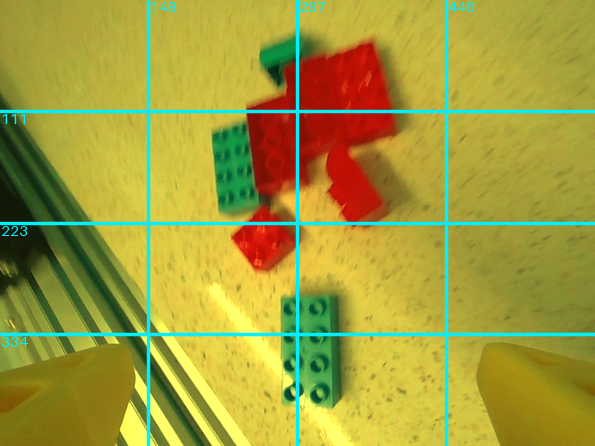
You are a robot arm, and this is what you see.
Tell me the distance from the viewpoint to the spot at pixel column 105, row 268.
0.304 m
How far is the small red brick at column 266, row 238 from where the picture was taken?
0.234 m
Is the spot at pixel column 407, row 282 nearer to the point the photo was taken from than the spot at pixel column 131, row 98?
yes
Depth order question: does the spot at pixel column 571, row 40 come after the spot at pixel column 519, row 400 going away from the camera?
yes
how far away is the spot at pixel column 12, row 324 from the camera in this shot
0.326 m
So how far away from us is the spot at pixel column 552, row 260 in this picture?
0.197 m
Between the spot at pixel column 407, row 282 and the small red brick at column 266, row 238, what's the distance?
0.092 m
